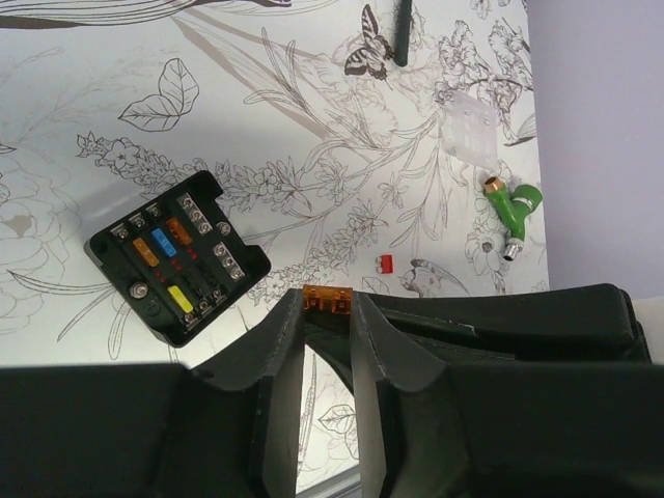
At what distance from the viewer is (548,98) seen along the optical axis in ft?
2.12

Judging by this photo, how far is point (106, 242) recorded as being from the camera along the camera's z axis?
0.767ft

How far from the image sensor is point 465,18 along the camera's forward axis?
0.53 meters

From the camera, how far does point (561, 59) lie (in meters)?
0.63

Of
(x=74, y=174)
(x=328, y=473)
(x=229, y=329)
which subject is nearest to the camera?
(x=74, y=174)

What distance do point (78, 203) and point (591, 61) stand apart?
0.70 m

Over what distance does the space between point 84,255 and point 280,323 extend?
0.669ft

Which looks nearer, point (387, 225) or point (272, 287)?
point (272, 287)

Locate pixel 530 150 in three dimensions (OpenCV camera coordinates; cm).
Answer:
(30.5, -15.4, 62.2)

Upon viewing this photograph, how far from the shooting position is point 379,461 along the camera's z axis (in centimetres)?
7.0

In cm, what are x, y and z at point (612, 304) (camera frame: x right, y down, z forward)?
(10.3, 2.0, 14.8)

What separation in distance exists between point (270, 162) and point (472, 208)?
0.29 m

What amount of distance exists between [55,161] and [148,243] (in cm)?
7.6

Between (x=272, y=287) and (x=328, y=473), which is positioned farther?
(x=328, y=473)

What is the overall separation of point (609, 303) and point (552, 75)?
2.054 feet

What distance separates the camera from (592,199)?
1.969 ft

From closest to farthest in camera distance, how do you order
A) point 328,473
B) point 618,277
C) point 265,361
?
1. point 265,361
2. point 328,473
3. point 618,277

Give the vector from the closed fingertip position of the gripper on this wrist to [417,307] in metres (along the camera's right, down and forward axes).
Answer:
(0.039, 0.004, 0.008)

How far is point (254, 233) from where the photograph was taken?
32.6 centimetres

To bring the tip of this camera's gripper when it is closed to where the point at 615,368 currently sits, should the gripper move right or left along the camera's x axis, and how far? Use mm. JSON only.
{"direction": "right", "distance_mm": 31}

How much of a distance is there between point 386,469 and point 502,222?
545 mm

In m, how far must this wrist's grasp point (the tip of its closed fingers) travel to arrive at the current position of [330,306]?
0.006

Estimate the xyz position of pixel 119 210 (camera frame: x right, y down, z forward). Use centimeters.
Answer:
(-14.1, -2.7, 26.7)

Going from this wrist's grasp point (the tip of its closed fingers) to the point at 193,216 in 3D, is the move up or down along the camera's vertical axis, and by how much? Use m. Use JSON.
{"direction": "up", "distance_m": 0.041}

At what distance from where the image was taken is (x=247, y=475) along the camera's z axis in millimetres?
65

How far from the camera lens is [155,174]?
28.2cm

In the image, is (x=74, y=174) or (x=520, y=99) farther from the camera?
(x=520, y=99)
